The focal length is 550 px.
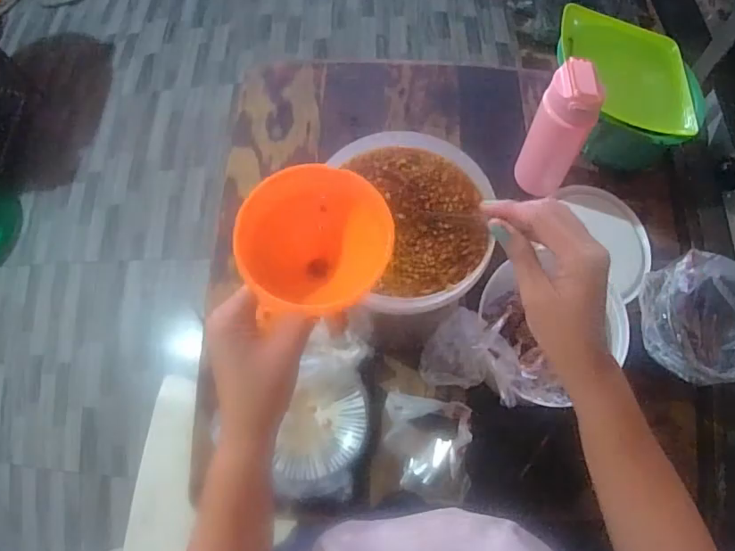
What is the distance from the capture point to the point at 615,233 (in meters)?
0.69

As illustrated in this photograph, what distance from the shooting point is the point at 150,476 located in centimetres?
87.7

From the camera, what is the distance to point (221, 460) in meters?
0.32

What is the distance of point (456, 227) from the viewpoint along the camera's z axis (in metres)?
0.48

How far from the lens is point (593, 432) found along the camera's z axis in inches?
13.19

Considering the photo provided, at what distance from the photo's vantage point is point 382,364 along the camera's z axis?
634 millimetres

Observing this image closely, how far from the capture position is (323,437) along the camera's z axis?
1.958ft

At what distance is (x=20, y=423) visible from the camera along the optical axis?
125.9 centimetres

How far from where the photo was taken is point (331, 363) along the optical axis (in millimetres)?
612
